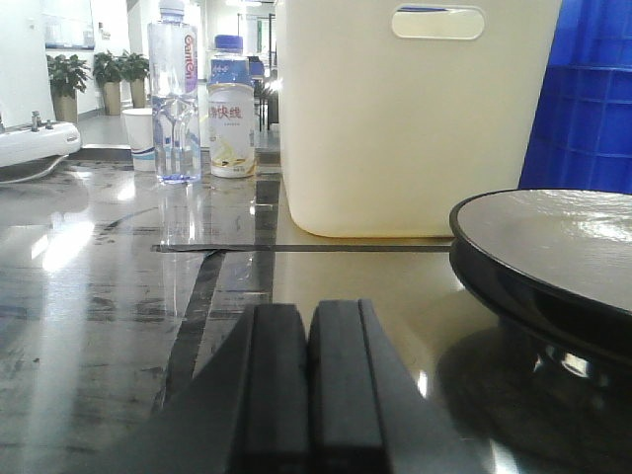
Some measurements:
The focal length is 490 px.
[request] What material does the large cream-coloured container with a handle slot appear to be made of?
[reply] It appears to be made of plastic.
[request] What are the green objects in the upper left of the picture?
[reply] Potted plants
[request] Estimate the distance that separates the paper cup seen at (138, 138) and point (415, 55). Answer in cm.
[reply] 43
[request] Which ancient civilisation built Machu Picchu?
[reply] The Inca civilisation
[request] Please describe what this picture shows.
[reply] The picture shows a glossy dark surface holding two bottles, a cup, a large cream-coloured bin and a round black-edged object, with a dark gripper in the foreground and potted plants in the background.
